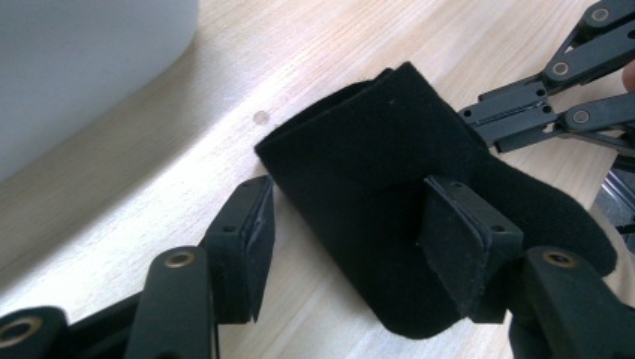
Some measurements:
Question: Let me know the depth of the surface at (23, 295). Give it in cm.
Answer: 9.9

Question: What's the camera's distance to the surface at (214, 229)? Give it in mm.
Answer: 71

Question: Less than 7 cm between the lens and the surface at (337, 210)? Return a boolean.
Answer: false

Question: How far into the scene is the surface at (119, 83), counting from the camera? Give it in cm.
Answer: 10.2

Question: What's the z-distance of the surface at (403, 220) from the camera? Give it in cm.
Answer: 10.0

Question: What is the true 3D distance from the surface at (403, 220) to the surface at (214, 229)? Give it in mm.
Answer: 57

